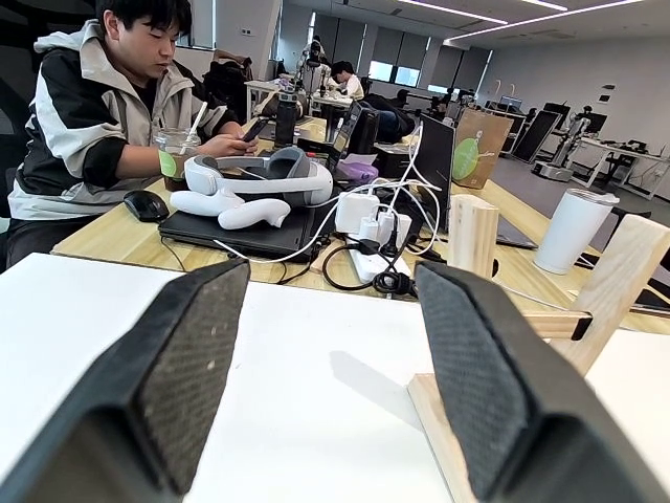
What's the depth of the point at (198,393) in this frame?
2.7 in

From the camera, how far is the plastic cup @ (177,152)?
27.3 in

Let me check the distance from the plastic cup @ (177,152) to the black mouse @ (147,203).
6.0 in

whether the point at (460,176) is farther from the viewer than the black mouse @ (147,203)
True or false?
true

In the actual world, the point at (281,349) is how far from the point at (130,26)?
35.0 in

